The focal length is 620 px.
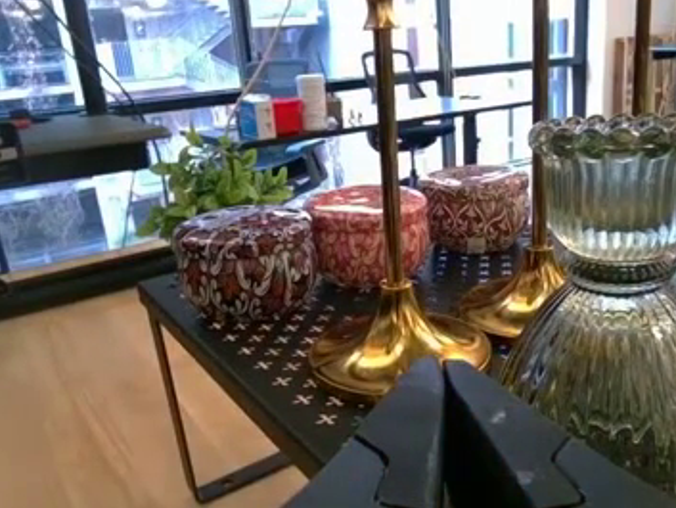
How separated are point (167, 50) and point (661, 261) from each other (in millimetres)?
3882

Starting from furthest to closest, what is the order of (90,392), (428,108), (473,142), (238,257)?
1. (473,142)
2. (428,108)
3. (90,392)
4. (238,257)

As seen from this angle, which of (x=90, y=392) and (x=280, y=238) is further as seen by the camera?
(x=90, y=392)

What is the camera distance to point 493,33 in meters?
4.804

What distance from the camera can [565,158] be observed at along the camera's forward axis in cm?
12.5

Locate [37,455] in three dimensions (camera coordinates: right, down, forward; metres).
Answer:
(-0.204, 0.138, 0.436)

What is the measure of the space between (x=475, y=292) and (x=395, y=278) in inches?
2.76

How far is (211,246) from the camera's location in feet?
0.883

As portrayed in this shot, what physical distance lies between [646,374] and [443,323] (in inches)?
4.68

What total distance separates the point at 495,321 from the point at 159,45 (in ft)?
12.441

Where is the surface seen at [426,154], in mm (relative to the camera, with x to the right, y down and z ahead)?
(641, -710, 4435)

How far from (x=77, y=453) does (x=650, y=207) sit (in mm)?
418

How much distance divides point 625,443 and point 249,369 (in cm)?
14.2

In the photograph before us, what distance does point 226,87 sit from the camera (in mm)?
3872

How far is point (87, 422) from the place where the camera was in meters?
0.470

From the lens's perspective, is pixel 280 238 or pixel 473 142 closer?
pixel 280 238

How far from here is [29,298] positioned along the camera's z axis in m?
0.707

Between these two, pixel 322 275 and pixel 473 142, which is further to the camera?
pixel 473 142

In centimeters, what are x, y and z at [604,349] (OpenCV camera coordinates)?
(6.0, 2.1, 13.4)

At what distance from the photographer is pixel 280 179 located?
0.743 meters

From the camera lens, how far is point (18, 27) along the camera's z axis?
85.58 inches

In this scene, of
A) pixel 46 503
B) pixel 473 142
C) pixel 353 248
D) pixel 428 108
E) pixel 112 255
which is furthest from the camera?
pixel 473 142

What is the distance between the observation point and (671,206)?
12.4 centimetres
